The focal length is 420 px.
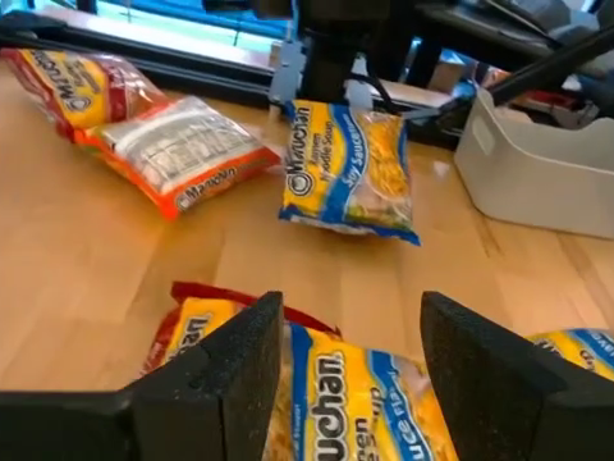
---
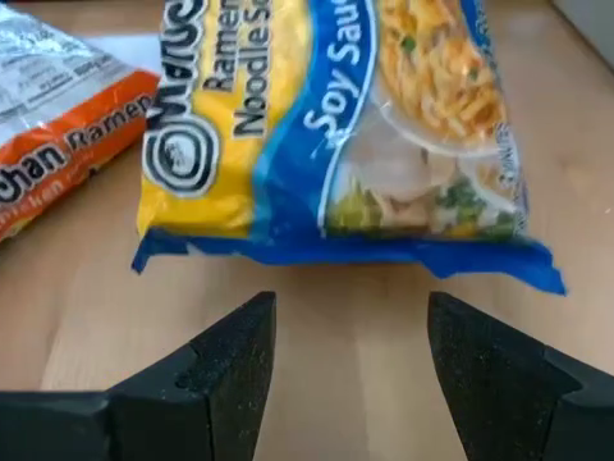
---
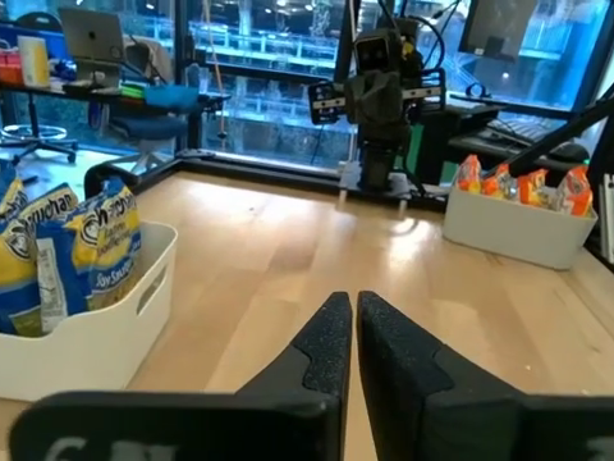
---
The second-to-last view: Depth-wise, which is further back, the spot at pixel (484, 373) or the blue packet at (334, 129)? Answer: The blue packet at (334, 129), I'd say.
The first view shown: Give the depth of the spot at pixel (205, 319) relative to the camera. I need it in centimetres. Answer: The camera is 24.0 centimeters from the spot at pixel (205, 319).
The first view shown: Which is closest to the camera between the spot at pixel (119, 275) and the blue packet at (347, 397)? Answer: Closer: the blue packet at (347, 397)
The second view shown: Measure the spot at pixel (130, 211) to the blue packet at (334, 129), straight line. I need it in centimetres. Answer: Looks like 9.0 centimeters.
